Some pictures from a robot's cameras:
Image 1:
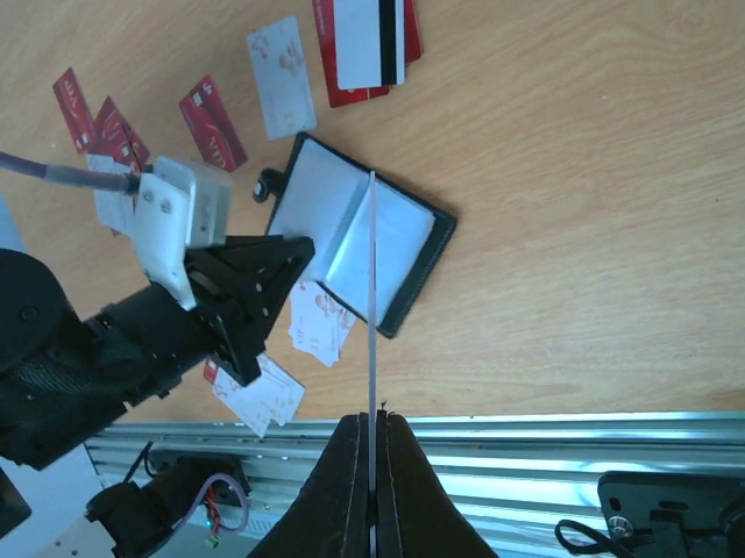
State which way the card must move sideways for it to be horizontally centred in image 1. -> Right
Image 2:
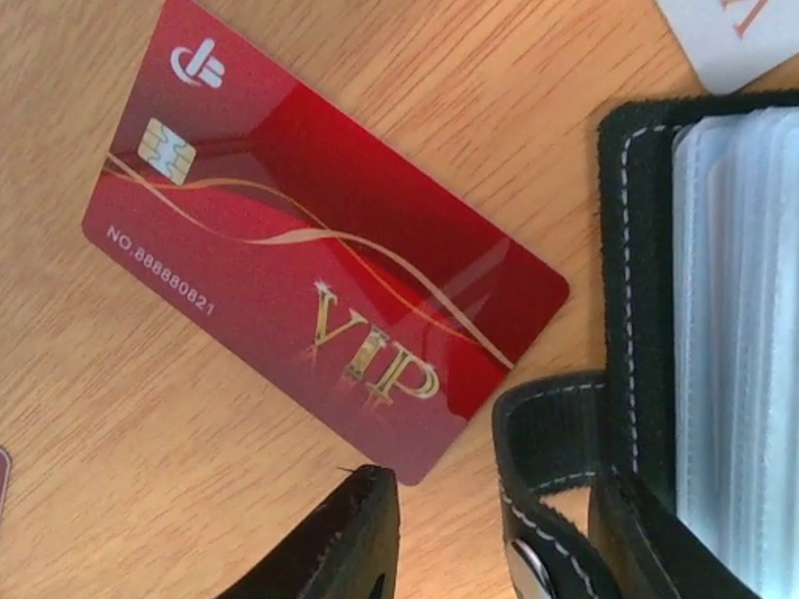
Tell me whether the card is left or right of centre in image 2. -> Left
